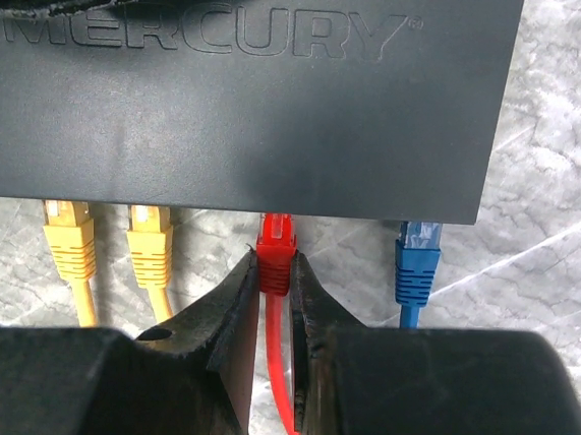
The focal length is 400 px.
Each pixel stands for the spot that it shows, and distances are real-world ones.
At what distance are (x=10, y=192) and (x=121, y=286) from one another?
0.181 feet

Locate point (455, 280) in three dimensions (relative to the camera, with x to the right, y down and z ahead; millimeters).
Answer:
(63, 24, 153)

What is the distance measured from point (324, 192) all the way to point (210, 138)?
36 millimetres

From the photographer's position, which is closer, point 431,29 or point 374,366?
point 374,366

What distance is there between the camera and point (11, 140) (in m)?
0.11

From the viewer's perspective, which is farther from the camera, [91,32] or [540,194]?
[540,194]

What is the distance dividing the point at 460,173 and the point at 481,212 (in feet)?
0.12

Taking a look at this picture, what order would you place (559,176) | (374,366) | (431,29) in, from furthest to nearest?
(559,176) > (431,29) > (374,366)

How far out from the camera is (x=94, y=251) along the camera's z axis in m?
0.15

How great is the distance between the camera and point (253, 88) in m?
0.11

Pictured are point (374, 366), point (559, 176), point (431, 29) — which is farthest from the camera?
point (559, 176)

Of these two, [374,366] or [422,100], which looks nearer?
[374,366]

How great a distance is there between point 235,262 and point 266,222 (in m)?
0.03

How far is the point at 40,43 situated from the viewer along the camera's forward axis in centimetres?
10.4

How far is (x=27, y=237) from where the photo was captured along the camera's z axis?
0.15m

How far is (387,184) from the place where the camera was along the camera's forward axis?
0.12m

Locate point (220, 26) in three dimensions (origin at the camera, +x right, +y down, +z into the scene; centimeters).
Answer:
(-1.8, -5.0, 10.3)

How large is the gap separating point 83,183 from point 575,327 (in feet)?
0.61

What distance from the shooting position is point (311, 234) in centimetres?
14.8

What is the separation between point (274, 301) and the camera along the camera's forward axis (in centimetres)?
14.7

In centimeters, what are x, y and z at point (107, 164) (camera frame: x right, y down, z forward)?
(-5.3, -1.5, 11.5)

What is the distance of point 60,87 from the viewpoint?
10.8 centimetres

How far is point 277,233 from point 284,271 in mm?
14
